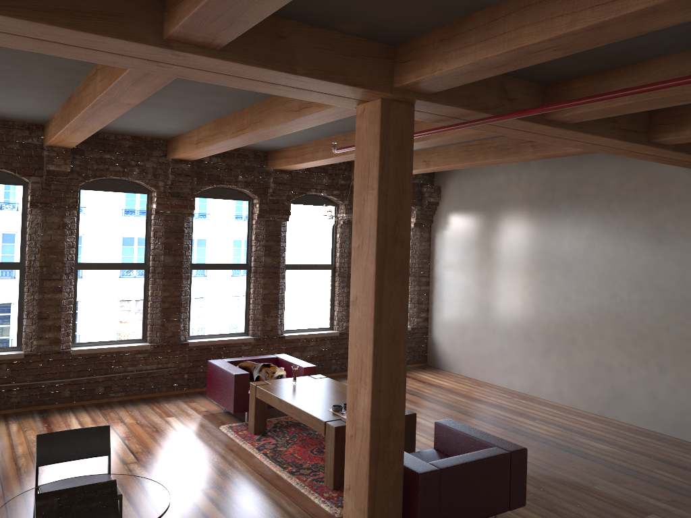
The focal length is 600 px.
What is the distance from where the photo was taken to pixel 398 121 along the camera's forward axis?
401 centimetres

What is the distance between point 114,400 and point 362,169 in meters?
5.29

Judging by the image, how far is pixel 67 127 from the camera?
570 centimetres

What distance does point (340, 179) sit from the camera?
939 centimetres

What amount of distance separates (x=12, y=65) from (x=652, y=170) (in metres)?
6.78

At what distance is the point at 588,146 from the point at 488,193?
12.7 ft

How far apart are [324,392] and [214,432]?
4.46ft

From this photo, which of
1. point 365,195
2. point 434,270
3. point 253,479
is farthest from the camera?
point 434,270

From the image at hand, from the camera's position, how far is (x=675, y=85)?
10.4ft

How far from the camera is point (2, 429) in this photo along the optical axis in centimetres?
638

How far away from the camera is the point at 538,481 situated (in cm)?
543

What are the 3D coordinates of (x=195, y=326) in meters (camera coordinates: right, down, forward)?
(-2.10, 1.32, 8.34)

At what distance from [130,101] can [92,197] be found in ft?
11.8

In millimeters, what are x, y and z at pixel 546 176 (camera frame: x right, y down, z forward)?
(2847, -781, 8478)

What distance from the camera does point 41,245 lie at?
23.4 feet

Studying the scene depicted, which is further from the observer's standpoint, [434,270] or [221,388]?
[434,270]

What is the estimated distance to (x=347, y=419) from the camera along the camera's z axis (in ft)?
13.5

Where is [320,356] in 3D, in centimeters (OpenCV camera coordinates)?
(-38, 194, 926)

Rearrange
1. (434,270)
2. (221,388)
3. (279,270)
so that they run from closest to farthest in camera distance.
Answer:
(221,388)
(279,270)
(434,270)

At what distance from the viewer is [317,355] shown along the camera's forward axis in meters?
9.24

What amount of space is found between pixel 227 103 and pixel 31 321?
3776mm

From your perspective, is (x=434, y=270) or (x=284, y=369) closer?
(x=284, y=369)

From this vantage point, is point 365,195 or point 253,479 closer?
point 365,195
